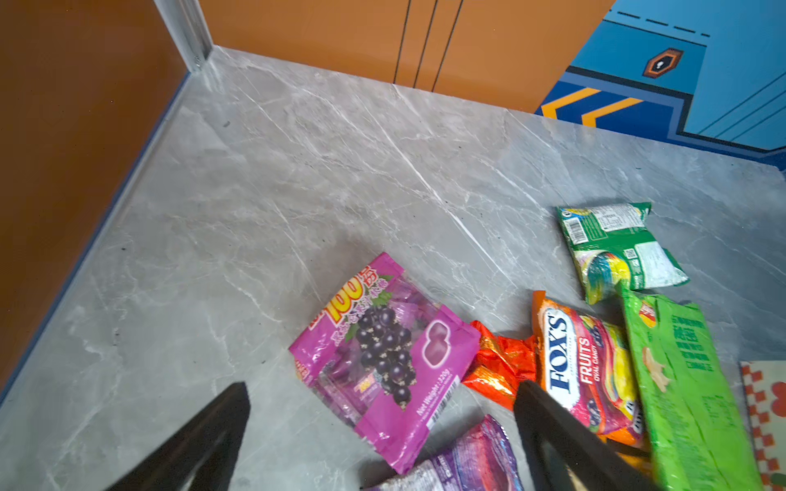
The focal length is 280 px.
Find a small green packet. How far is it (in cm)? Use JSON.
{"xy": [618, 253], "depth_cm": 37.3}
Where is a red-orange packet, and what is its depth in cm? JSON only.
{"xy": [506, 360], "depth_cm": 30.1}
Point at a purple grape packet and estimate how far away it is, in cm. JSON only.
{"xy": [383, 353], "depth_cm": 24.6}
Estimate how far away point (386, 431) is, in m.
0.222
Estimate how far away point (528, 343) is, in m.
0.315
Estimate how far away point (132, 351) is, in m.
0.276
